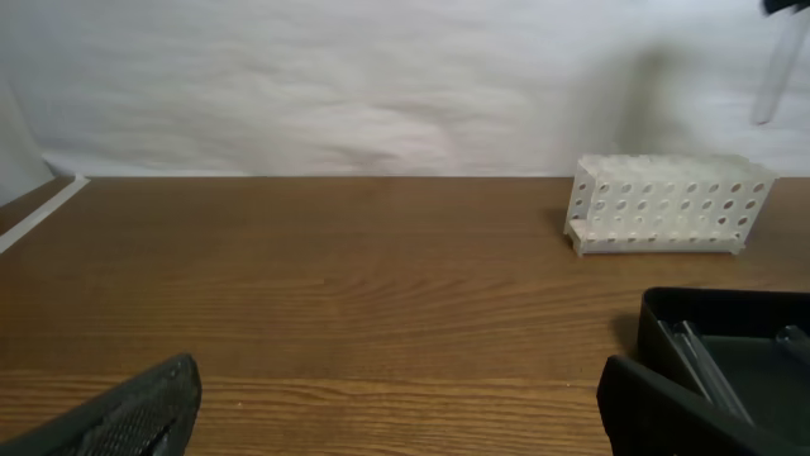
the rack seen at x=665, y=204 less than 1000mm from the end effector fingertips Answer: yes
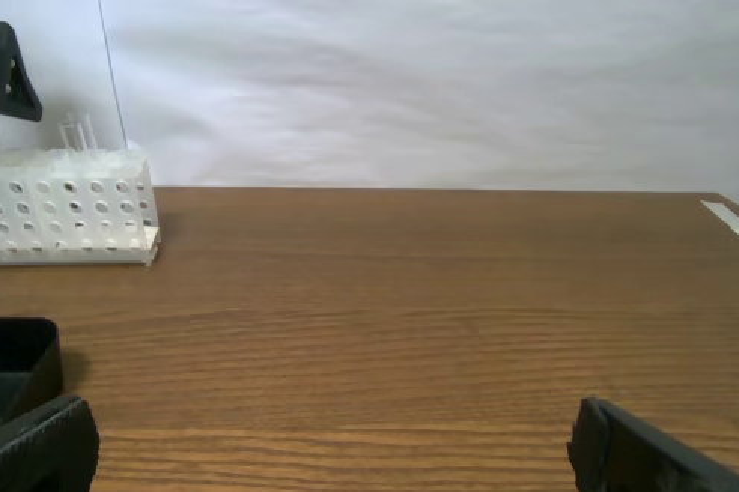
the rack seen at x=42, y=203 less than 890mm from the end effector fingertips Answer: yes
